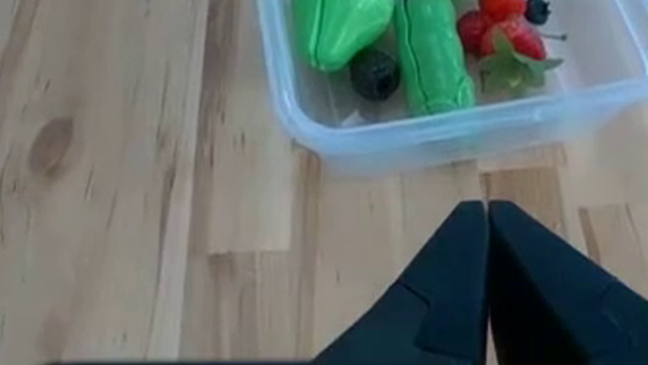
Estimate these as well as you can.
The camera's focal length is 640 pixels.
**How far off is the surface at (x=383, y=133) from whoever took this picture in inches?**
9.6 inches

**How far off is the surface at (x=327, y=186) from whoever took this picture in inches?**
11.9 inches

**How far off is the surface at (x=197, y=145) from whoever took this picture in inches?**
12.4 inches

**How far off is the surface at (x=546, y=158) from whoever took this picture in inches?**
11.9 inches

